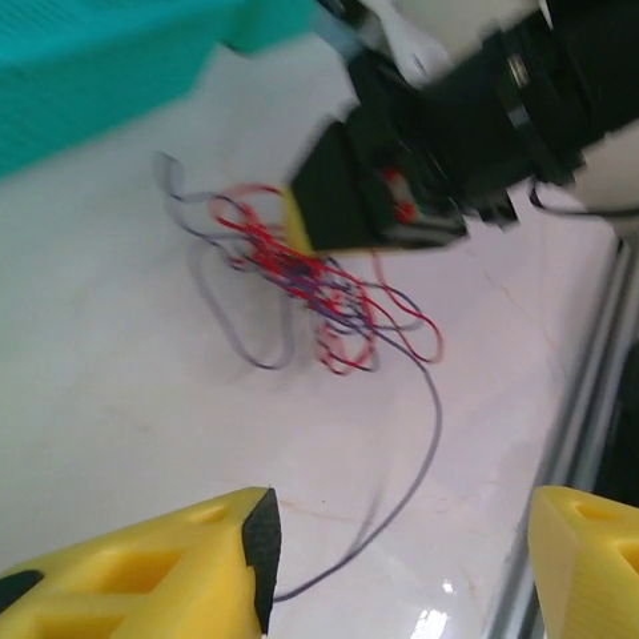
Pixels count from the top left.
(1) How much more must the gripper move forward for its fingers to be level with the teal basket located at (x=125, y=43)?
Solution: 0.221 m more.
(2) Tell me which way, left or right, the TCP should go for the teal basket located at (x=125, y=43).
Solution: For the teal basket located at (x=125, y=43), it's left.
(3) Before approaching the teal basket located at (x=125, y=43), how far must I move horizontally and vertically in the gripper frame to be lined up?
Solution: Move 0.137 m left and 0.084 m up.
